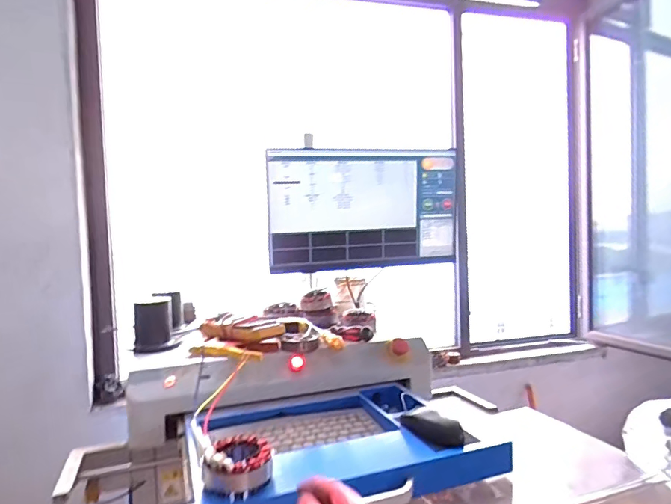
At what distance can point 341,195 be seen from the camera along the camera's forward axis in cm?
105.7

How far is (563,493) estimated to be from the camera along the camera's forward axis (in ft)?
4.986

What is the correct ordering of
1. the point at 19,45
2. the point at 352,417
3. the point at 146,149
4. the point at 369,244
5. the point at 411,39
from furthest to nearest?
1. the point at 411,39
2. the point at 146,149
3. the point at 19,45
4. the point at 369,244
5. the point at 352,417

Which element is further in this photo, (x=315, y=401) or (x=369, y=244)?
(x=369, y=244)

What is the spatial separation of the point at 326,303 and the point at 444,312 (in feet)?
3.000

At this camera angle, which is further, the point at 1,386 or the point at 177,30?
the point at 177,30

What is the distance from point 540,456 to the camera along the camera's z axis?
1.572 metres

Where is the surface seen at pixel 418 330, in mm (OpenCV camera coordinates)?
(360, 344, 1971)

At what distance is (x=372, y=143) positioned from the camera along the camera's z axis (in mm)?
1932

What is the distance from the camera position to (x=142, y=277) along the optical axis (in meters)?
1.578

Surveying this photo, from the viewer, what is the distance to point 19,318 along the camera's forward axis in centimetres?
148.6

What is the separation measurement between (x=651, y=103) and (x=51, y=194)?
240.2 centimetres

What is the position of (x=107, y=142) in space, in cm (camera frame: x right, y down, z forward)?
(-76.1, -36.6, 151.1)

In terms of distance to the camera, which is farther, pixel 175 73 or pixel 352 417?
pixel 175 73

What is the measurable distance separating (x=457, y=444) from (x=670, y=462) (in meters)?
1.277

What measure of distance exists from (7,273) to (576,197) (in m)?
2.122

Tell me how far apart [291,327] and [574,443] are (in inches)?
45.74

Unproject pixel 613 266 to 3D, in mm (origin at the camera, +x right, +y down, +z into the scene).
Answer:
(1261, 66, 2048)

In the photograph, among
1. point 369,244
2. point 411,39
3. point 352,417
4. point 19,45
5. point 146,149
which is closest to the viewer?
point 352,417

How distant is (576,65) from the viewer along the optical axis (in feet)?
6.482

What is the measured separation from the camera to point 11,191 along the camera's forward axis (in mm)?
1416

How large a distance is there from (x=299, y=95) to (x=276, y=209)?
1085 millimetres

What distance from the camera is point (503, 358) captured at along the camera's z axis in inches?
71.30
